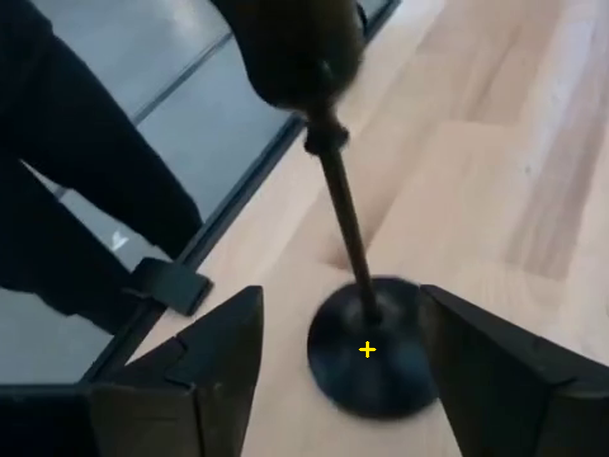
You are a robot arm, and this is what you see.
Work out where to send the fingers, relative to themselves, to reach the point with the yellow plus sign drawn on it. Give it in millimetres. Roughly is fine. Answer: Right: 20 mm / down: 63 mm / forward: 64 mm.
